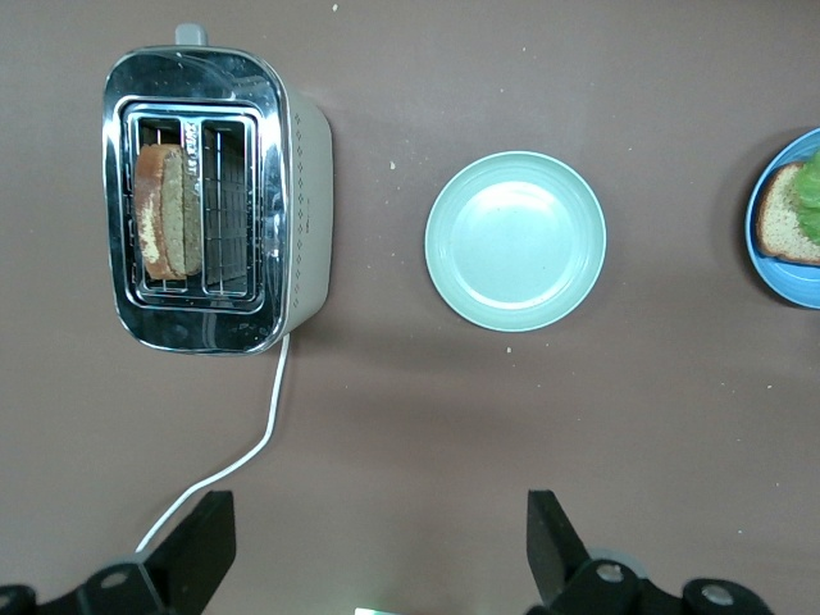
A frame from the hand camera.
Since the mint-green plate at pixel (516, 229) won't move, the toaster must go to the right in the image to meet it.
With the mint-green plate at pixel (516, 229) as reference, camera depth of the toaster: closer.
